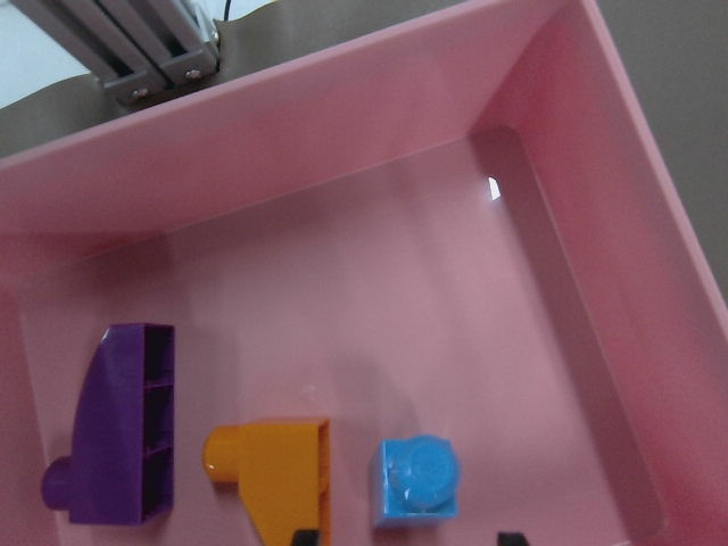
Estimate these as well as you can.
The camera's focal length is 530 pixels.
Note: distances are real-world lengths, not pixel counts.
What's the distance between the point at (67, 261) and the point at (299, 21)? Answer: 19.6 cm
Depth of the point at (249, 407) from the viewer? Answer: 28.1 cm
Need depth of the point at (311, 166) from the camera. Answer: 27.6 cm
Range to the point at (110, 246)? Answer: 30.0 cm
Verify: the point at (299, 21) has smaller depth from the camera than the point at (215, 468). Answer: no
i need the depth for the point at (67, 261) Answer: 30.3 cm
What distance is there between the point at (110, 246) and the point at (311, 166)? Answer: 12.6 cm
